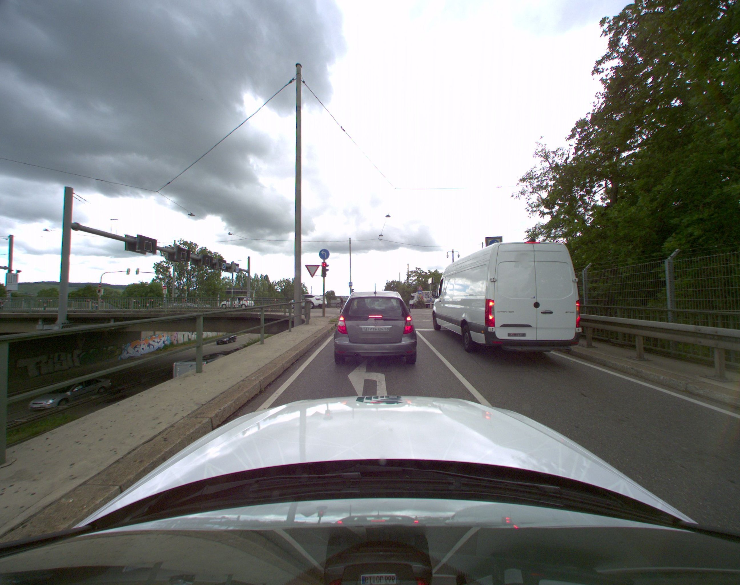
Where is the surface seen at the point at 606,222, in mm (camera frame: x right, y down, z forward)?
(8545, -2484, 10246)

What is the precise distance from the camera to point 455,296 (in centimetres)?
830

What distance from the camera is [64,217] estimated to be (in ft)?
56.2

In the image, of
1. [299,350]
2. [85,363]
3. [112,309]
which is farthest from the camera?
[85,363]

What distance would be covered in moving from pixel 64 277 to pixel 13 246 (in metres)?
39.6

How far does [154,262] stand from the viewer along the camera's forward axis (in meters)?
72.3

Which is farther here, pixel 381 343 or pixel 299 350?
pixel 299 350

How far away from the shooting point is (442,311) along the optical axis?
9972 millimetres

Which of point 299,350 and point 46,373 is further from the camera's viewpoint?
point 46,373

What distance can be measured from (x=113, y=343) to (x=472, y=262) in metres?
46.8

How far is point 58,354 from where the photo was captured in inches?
1159

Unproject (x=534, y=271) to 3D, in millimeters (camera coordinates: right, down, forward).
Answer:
(3164, -372, 5502)

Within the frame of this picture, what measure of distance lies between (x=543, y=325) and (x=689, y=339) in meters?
2.12

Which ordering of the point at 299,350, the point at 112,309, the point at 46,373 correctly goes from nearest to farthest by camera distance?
the point at 299,350 < the point at 112,309 < the point at 46,373

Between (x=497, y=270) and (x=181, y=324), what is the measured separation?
20.5 m

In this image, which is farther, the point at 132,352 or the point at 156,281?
the point at 156,281

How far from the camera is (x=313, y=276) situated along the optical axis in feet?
51.6

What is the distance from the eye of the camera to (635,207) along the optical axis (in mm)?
8599

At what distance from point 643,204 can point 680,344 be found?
18.7 ft

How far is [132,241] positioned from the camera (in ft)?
71.3

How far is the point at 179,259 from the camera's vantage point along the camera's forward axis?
26600 millimetres

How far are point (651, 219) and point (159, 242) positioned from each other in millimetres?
31731

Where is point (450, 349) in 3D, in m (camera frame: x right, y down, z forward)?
(2.01, 1.55, 7.40)
